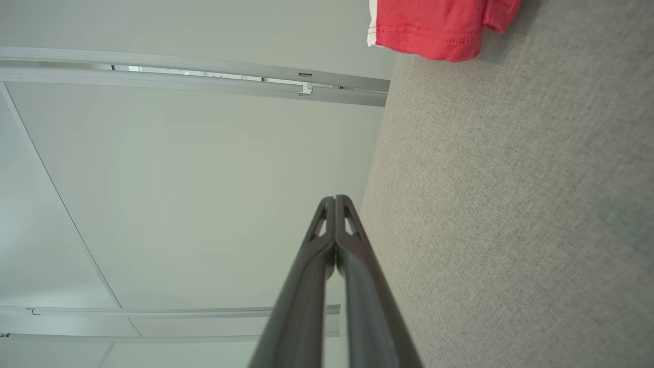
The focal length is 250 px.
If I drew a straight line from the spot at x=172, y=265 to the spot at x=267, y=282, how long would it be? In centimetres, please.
38.7
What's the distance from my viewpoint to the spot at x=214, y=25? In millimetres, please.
580
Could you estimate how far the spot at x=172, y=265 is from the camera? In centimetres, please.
97.9
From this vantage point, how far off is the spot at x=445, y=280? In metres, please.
0.207
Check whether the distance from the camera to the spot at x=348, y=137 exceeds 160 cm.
No
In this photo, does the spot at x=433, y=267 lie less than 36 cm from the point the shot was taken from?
Yes
